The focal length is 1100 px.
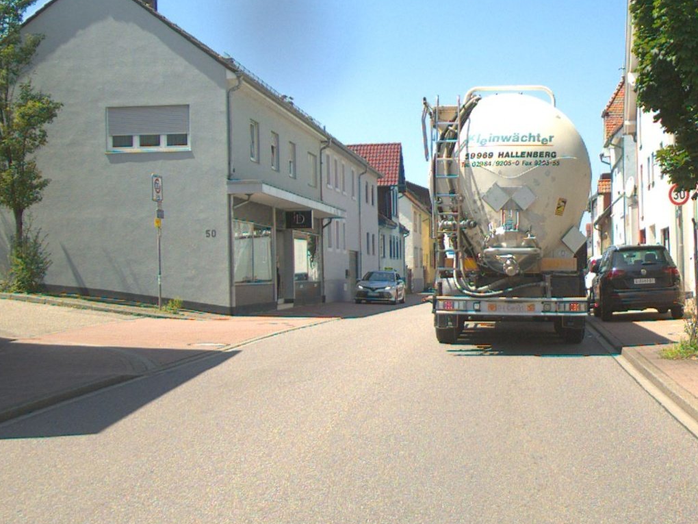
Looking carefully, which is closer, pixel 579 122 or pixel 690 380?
pixel 690 380

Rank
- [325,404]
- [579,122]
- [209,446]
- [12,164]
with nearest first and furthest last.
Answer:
[209,446], [325,404], [579,122], [12,164]

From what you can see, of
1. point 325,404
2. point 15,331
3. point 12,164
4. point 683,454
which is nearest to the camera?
point 683,454

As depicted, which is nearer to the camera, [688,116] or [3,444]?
[3,444]

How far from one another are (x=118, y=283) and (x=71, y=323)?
24.6 feet

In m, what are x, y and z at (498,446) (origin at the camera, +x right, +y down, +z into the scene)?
(1.15, 1.36, 8.51)

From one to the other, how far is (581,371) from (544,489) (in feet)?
22.9

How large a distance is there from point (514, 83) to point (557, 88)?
25.7 inches

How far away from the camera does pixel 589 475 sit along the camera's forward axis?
7374mm

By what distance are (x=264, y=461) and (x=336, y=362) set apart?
7.74 meters

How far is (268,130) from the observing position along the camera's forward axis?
1481 inches

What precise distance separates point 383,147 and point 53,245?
143 ft

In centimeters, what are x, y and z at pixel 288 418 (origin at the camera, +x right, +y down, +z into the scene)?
(-55, 137, 1035)

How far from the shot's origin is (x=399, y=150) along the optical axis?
7501cm

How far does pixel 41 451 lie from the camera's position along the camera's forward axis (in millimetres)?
9521

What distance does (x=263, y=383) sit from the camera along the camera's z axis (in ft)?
44.9

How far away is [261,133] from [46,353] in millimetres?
19030

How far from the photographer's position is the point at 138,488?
7644 millimetres

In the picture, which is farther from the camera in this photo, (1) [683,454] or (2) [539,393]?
(2) [539,393]

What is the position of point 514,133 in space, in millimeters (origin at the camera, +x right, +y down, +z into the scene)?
(2413, -1787, 15928)

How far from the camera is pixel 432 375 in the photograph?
13.5 metres

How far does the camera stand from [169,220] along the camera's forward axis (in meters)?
32.6

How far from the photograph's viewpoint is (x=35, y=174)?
31.3 m
